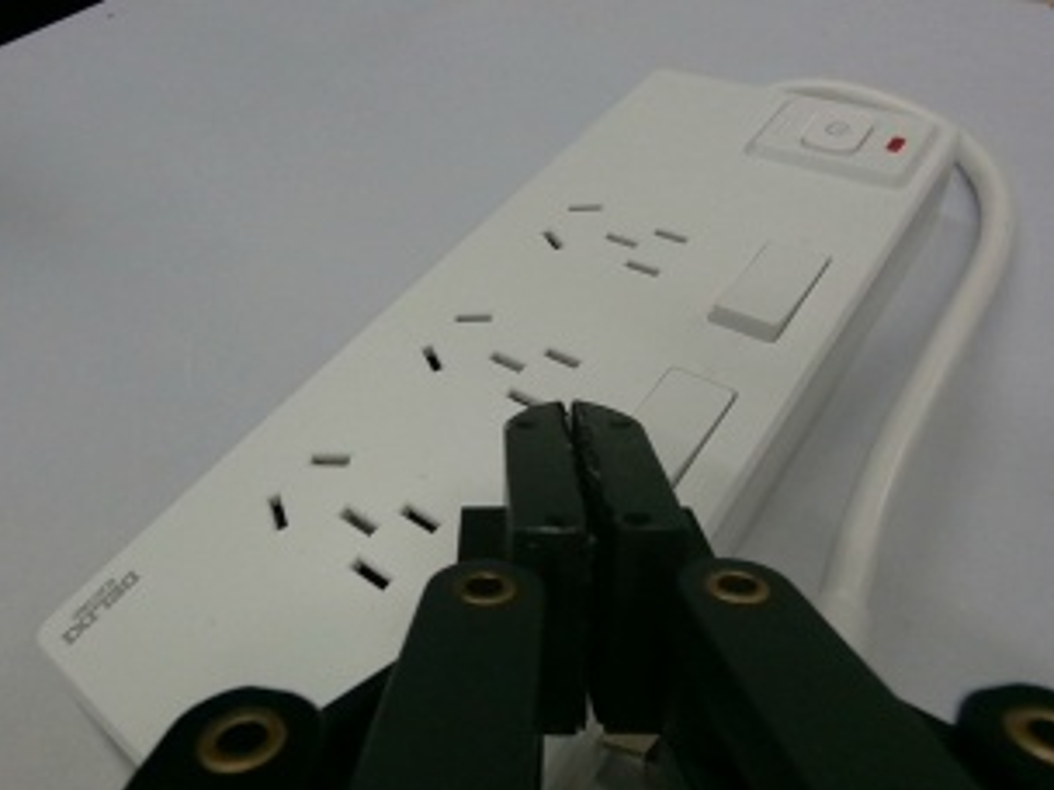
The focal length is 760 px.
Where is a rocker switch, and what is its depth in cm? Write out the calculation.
Position in the image: (688, 417)
Edge pixels: (649, 399), (706, 438)
Size in pixels = √((706 - 649)² + (438 - 399)²) = 69 px
Physical size ≈ 1.3 cm
Distance = focal length × physical size / size in pixels = 760 × 1.3 / 69 = 14.3 cm
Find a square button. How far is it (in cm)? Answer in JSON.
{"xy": [823, 129], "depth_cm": 18.5}
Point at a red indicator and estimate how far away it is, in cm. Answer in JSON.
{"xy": [896, 147], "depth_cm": 17.6}
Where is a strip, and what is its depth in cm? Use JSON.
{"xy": [514, 396], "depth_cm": 14.5}
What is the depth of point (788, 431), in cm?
14.2
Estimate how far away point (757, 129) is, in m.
0.19
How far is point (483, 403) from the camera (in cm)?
14.5
